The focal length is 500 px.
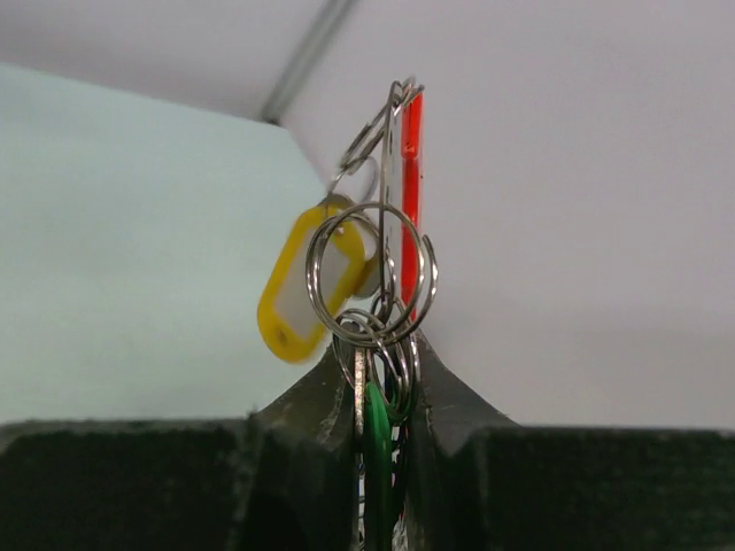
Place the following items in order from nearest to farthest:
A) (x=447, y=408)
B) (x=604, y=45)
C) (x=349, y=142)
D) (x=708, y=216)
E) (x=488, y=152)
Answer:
(x=447, y=408) < (x=708, y=216) < (x=604, y=45) < (x=488, y=152) < (x=349, y=142)

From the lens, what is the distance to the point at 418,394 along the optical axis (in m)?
0.094

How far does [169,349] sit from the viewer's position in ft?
1.477

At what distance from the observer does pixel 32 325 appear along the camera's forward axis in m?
0.390

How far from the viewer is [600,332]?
21.86 inches

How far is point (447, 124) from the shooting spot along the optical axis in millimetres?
671

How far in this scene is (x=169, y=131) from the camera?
657mm

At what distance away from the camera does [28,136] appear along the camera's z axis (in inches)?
20.02

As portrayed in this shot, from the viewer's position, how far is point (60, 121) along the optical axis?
0.549m

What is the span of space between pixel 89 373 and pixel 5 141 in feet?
0.859

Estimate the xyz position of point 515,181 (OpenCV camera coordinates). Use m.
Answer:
(0.185, -0.117, 0.614)

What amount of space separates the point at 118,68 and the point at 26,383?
1.652 ft

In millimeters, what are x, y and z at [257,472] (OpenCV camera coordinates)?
(-8, 15, 37)

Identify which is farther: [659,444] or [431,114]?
[431,114]

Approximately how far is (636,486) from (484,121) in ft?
2.153

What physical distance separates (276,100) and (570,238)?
0.558 metres

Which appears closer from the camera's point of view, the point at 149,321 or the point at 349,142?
the point at 149,321
